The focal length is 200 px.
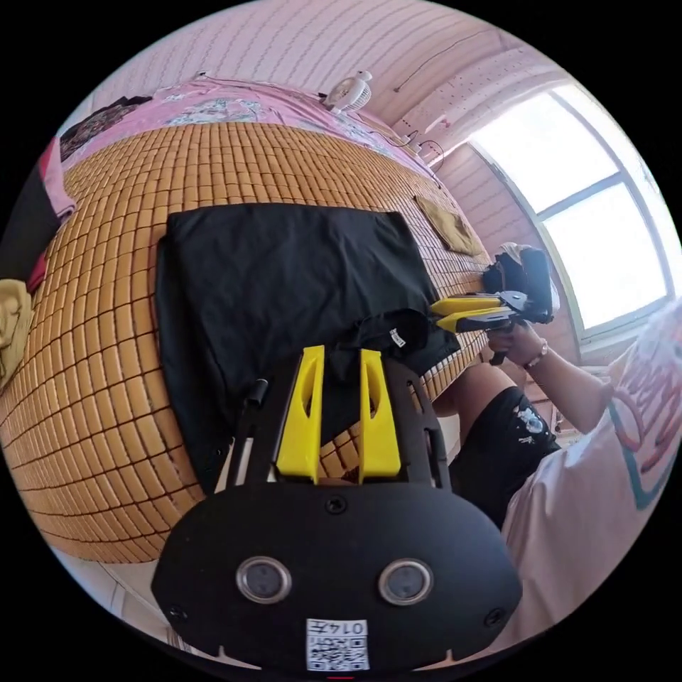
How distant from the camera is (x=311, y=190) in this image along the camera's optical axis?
300 mm

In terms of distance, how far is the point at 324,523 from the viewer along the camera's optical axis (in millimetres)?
41

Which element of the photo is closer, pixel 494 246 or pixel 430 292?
pixel 430 292

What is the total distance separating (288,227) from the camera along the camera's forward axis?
246mm

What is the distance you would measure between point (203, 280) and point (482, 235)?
67.33 inches

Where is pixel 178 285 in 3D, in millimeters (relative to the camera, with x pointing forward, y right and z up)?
(160, -171, 65)

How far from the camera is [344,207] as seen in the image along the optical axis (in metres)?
0.31

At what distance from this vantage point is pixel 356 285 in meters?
0.28

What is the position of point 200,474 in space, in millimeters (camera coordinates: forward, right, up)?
(133, -131, -116)

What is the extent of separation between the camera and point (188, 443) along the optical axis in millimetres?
137

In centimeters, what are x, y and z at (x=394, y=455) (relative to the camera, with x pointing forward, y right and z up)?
(6.4, 1.9, -3.8)

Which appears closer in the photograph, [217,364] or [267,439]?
[267,439]

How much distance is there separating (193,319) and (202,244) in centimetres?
9.6

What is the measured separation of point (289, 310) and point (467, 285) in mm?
526

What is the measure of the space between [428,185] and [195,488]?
112.0 cm

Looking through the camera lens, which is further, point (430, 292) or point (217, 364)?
point (430, 292)

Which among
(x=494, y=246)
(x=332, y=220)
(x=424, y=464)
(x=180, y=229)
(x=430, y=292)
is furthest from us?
(x=494, y=246)

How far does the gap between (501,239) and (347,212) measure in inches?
57.29

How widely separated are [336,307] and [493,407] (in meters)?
0.38

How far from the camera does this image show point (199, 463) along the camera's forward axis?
0.14 meters

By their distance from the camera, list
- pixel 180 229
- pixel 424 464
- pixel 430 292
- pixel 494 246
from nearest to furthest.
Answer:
pixel 424 464 → pixel 180 229 → pixel 430 292 → pixel 494 246

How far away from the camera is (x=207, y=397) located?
0.16 meters

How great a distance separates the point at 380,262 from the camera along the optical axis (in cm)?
31.7
